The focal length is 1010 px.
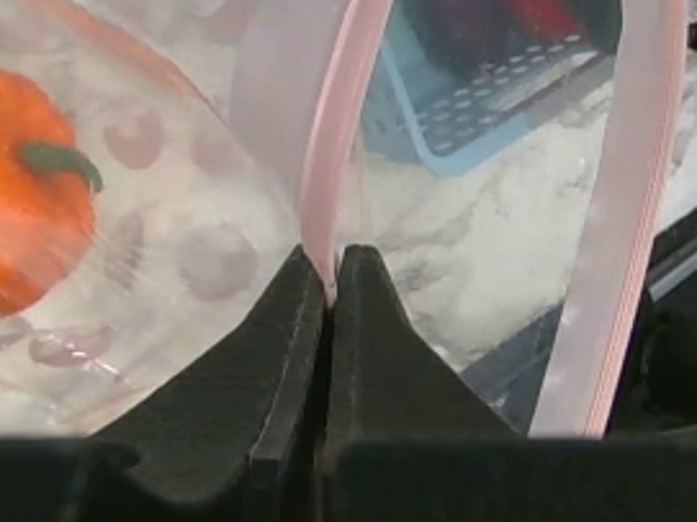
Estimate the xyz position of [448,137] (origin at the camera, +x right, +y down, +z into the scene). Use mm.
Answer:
(45, -56, 448)

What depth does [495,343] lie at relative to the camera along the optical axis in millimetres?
579

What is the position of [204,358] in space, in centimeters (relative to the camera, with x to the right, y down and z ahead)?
(-1.4, 0.9, 10.0)

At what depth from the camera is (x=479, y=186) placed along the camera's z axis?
0.561 meters

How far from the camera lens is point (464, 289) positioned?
1.844 ft

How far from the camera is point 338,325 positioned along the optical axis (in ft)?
0.364

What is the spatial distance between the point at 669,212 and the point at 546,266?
0.122 meters

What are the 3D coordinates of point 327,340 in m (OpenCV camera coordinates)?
(-0.002, 0.008, 0.109)

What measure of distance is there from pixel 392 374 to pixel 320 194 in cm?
5.0

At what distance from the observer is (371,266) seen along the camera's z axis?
13.3 cm

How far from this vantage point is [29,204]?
12.97 inches

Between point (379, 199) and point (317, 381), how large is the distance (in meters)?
0.427

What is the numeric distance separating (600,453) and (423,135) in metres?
0.415

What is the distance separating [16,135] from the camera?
0.332 metres

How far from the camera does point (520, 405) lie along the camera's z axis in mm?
593

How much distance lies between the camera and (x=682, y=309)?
66.0cm
